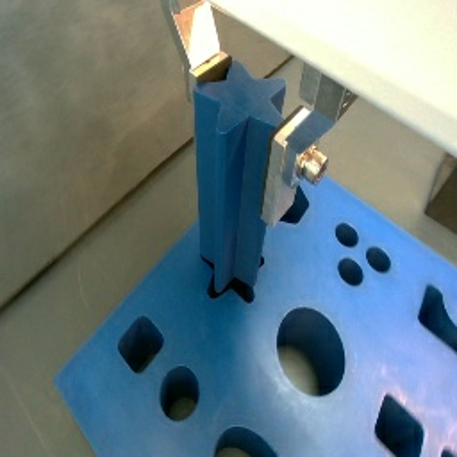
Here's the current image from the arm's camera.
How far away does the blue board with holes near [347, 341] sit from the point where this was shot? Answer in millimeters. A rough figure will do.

Looks like 182 millimeters.

